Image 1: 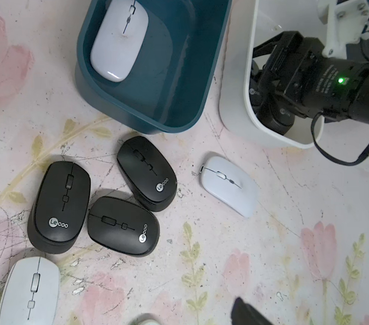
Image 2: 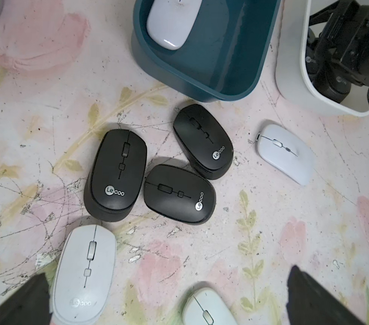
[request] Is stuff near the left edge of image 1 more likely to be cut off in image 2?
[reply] no
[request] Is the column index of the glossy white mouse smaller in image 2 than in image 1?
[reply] no
